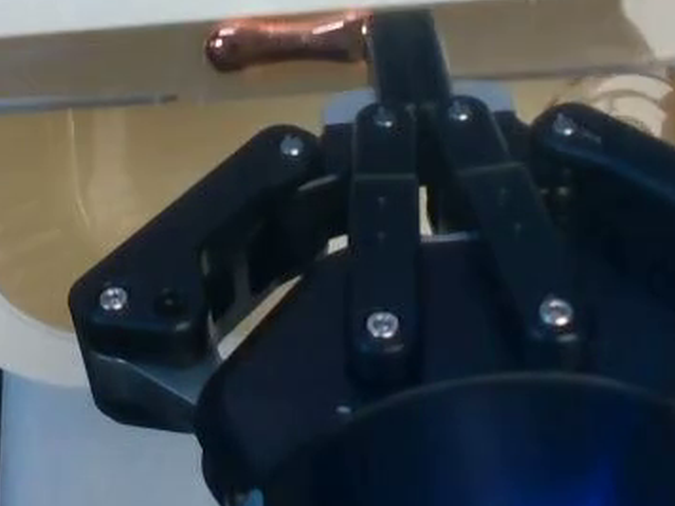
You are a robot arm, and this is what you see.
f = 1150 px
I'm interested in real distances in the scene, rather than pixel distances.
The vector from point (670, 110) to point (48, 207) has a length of 10.7 inches.
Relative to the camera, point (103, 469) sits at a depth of 22.9 inches.
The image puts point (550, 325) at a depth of 5.4 inches.
